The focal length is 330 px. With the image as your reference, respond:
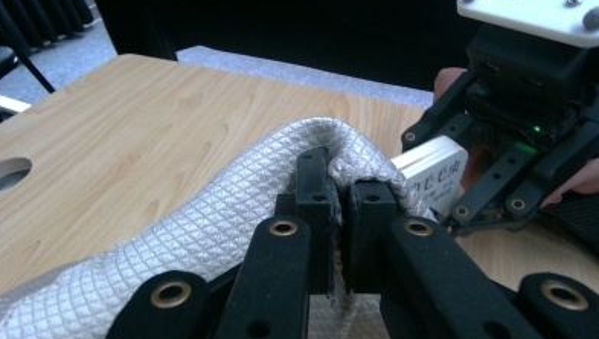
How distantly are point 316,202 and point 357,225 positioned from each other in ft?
0.037

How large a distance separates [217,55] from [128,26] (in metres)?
0.369

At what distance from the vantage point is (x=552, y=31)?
11.8cm

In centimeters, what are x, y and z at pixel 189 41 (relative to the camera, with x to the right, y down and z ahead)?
(-45.3, -52.5, 135.4)

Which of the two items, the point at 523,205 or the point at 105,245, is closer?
the point at 523,205

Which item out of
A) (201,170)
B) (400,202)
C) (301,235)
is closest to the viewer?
(301,235)

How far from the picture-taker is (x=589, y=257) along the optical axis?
0.238m

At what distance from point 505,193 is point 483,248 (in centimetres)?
11.8

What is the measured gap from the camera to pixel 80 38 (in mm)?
1967

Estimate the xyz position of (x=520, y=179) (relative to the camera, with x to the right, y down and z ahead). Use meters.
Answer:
(0.101, 0.005, 0.150)

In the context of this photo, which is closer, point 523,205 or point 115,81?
point 523,205

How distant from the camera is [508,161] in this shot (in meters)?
0.152

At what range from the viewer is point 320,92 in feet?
1.318

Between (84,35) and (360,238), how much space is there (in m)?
2.480

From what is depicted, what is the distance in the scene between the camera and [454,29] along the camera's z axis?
96.1 centimetres

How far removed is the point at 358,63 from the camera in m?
1.153

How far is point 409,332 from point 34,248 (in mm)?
303

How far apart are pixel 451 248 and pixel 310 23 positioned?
45.65 inches

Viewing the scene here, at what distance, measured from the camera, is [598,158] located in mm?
164

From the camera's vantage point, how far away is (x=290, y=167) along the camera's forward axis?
0.114 meters

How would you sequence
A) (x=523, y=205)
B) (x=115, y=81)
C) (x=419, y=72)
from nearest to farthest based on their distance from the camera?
(x=523, y=205), (x=115, y=81), (x=419, y=72)

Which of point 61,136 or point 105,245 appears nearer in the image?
point 105,245

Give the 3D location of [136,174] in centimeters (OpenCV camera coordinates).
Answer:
(-15.4, 0.5, 31.2)
